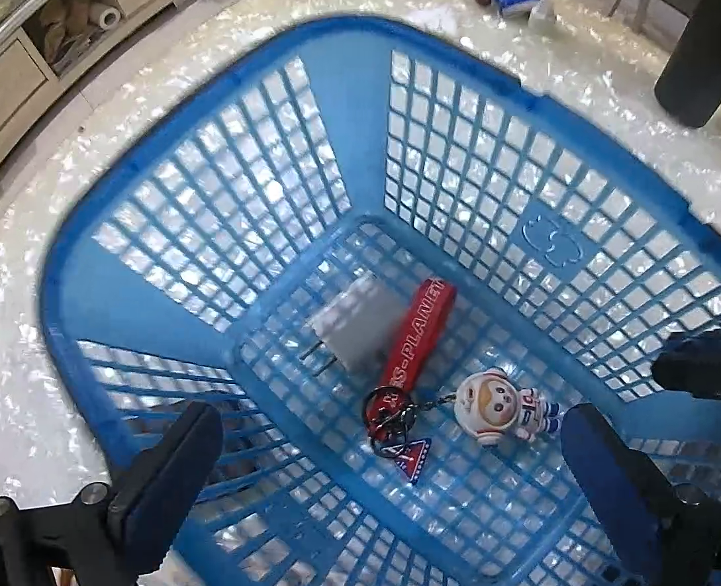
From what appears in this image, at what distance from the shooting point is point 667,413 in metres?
0.157

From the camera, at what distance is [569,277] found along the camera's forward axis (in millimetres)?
174

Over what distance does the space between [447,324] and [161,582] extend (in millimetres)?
264

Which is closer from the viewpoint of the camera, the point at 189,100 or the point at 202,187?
the point at 189,100

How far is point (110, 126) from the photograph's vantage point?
341mm

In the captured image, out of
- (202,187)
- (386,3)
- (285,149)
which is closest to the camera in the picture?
(202,187)

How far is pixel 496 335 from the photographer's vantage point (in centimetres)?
23.1

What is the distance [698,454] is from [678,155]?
0.274 m

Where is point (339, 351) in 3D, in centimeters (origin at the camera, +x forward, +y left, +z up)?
(21.4, 1.1, -3.1)

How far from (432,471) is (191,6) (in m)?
1.690

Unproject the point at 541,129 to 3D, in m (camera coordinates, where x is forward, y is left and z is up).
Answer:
(0.125, -0.063, 0.058)

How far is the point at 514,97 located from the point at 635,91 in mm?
296

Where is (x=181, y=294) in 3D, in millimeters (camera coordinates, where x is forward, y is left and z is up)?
(195, 92, -1)

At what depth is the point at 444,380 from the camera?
0.228 metres

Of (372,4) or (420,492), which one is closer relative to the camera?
(420,492)

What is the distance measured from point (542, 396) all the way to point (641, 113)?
0.946ft

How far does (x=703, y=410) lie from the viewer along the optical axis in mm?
130

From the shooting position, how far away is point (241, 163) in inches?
6.89

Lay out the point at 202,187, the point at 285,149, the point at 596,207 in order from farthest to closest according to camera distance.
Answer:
the point at 285,149
the point at 202,187
the point at 596,207

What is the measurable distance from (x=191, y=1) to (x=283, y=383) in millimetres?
1647

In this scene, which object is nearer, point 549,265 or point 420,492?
point 549,265

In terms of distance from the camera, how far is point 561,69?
0.307 meters

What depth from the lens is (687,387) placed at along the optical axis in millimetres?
126
